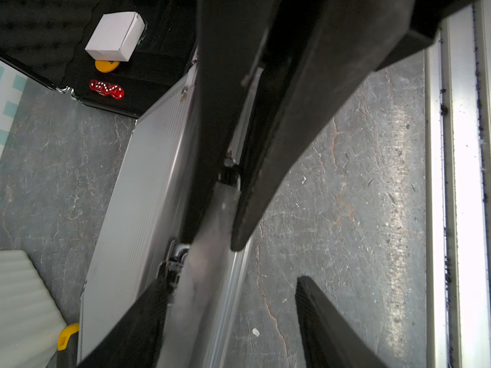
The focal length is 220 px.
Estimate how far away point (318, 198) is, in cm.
24.1
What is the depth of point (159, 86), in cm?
32.5
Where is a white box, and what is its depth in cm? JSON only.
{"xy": [112, 42], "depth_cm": 32.6}
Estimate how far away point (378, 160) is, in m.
0.231
